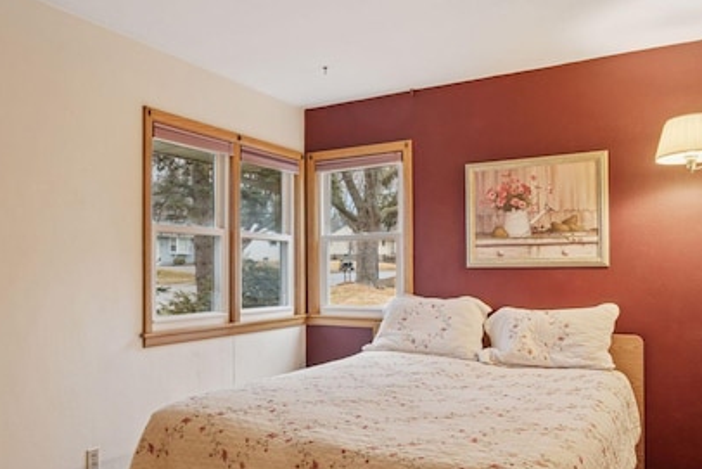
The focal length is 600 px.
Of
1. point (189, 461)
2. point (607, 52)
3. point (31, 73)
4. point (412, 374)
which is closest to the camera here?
point (189, 461)

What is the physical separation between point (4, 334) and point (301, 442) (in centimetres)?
141

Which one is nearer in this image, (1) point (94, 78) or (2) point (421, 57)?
(1) point (94, 78)

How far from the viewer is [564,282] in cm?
370

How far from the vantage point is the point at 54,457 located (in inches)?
101

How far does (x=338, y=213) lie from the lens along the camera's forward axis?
4.53 metres

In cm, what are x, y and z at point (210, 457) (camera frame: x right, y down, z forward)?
(-49, 78, 203)

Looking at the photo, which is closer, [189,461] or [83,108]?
[189,461]

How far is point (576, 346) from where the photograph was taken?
10.7 feet

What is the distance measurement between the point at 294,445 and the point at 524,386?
1325mm

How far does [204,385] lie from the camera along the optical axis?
11.4ft

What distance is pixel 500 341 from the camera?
11.5ft

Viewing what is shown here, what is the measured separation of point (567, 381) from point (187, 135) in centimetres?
238

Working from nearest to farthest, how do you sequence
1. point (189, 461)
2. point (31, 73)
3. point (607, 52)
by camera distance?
point (189, 461), point (31, 73), point (607, 52)

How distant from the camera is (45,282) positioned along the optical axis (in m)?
2.58

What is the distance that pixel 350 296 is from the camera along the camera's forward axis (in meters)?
4.44

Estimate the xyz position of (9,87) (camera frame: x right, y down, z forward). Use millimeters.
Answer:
(-1462, -630, 2483)

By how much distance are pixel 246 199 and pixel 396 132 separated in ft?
3.73

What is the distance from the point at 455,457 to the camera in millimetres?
1739

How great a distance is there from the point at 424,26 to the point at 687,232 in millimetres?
1766

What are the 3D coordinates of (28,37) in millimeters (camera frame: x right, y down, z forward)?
(-1420, -868, 2574)

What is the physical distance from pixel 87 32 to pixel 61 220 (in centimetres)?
93

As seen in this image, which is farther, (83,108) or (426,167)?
(426,167)
